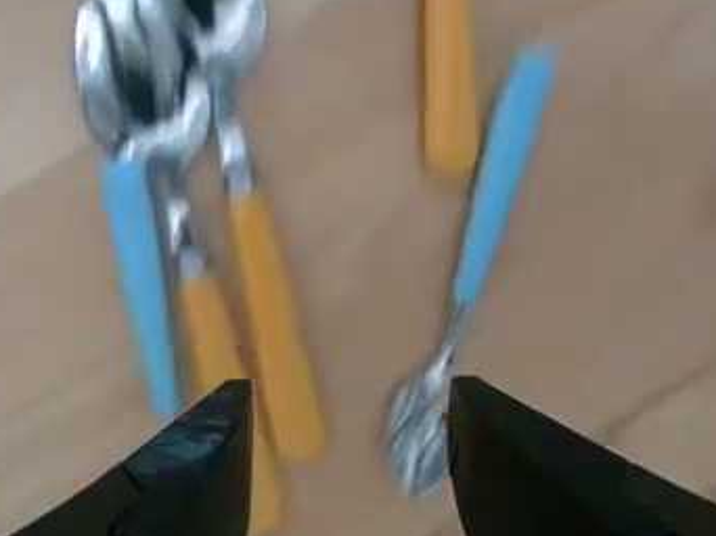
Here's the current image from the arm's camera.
What direction, left or right, puts the gripper in line with the spoon at pixel (415, 423)?
=> Right
What direction, left or right, puts the gripper in line with the light-blue handle at pixel (513, 128)?
=> Right
my fingertips and the orange handle at pixel (285, 384): how far apart?
=> 12.8 cm
Give the depth of the light-blue handle at pixel (513, 128) relative to the camera.
=> 23.3 cm
For the gripper to line up with the spoon at pixel (415, 423), what vertical move in the tool frame is needed?
=> Down by 7.4 cm
